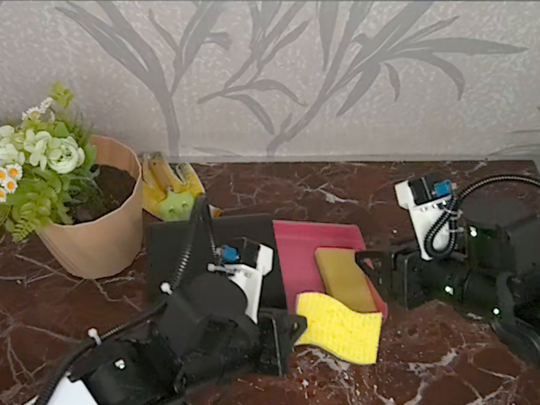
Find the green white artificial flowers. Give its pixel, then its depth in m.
(30, 170), 0.813 m
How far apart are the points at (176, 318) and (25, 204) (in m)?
0.366
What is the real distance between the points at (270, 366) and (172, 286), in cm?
15.9
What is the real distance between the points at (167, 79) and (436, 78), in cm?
50.9
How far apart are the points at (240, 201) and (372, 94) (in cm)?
33.1
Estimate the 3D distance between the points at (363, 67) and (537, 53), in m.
0.314
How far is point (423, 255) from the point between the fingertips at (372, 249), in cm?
10.5
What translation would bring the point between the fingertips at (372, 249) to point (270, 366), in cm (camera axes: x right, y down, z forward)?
-13.2, 11.6, -12.4
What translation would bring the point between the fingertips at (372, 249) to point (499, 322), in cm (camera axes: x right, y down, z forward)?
7.7, 5.6, -20.0
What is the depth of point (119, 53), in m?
1.082
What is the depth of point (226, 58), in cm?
108.8
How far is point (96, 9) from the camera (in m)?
1.014
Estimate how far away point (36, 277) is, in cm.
105.1
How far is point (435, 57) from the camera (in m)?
1.097
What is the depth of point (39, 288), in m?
1.039
